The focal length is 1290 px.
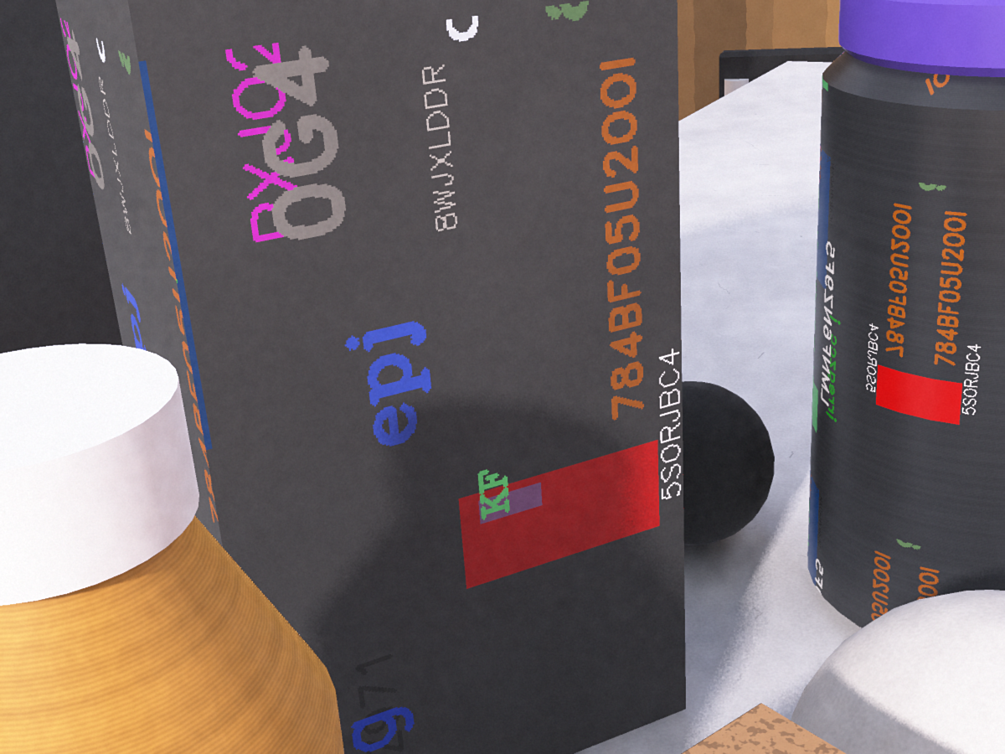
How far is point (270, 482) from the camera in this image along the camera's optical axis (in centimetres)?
21.5

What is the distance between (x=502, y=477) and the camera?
0.775 ft

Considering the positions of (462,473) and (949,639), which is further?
(462,473)

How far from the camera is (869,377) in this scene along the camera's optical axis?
0.270 meters

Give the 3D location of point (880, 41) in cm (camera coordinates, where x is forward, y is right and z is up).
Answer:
(24.8, 7.3, 6.4)

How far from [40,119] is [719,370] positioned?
0.964ft

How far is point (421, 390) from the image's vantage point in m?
0.223

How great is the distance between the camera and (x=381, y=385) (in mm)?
219

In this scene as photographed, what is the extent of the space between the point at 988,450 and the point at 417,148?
13.2 centimetres

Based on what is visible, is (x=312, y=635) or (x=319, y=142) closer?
(x=319, y=142)

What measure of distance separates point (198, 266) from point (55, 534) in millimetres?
90

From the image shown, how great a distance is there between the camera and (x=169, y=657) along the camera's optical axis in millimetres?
122

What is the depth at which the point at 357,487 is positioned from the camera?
0.223 meters

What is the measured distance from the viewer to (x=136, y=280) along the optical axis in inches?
9.12

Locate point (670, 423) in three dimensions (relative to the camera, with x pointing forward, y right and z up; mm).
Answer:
(250, 32, -9)

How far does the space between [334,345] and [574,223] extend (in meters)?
0.047

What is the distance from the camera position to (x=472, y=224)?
0.217 metres

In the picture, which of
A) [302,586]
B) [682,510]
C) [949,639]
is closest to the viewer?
[949,639]

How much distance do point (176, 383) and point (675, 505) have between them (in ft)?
0.493

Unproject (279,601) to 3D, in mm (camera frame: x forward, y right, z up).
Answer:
(223, -39, -39)

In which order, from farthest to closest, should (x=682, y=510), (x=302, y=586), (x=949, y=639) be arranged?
(x=682, y=510) → (x=302, y=586) → (x=949, y=639)

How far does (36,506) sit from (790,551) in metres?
0.254
